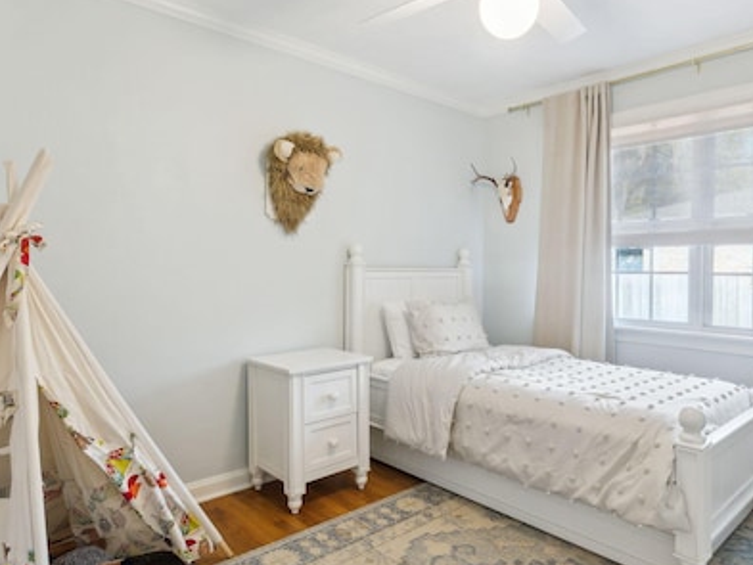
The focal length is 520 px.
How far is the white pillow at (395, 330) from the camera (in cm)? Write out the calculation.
Edges: (392, 302), (402, 359)
True span ≈ 37.8 cm
Span in pixels = √((402 - 392)² + (359 - 302)²) = 58 px
Distance = focal length × true span / span in pixels = 520 × 37.8 / 58 = 338.9 cm
